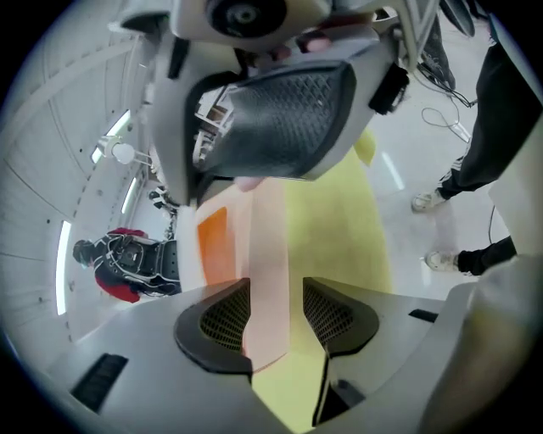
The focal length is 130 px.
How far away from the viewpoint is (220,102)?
1952 mm

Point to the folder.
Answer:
(264, 247)
